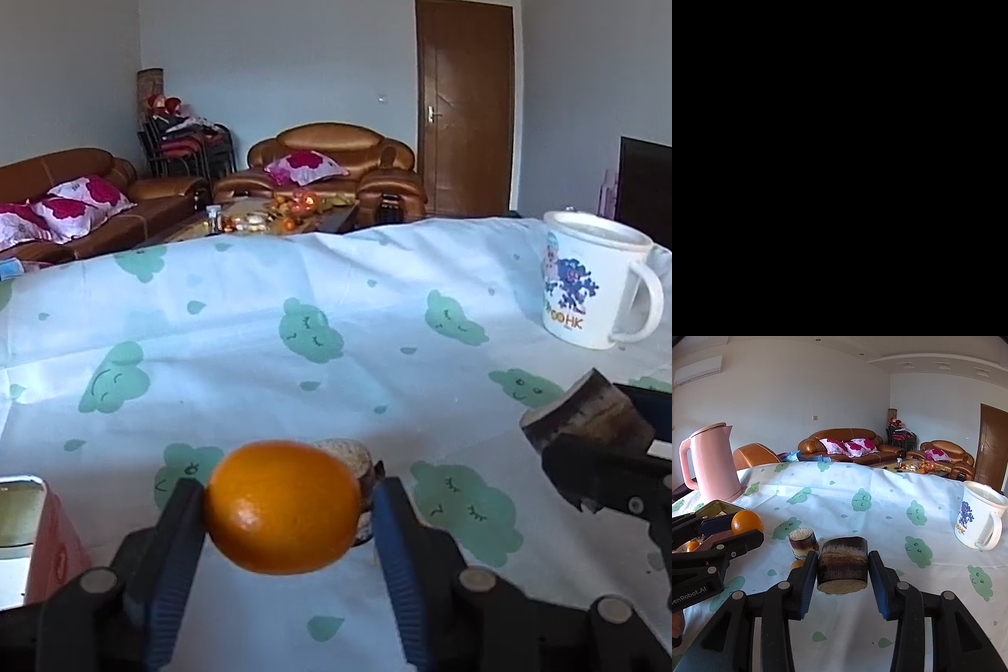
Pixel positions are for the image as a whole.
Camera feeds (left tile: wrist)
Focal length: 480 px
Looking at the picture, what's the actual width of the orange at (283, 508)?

Roughly 4.0 centimetres.

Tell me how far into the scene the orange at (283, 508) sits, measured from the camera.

Roughly 10.4 centimetres from the viewpoint.

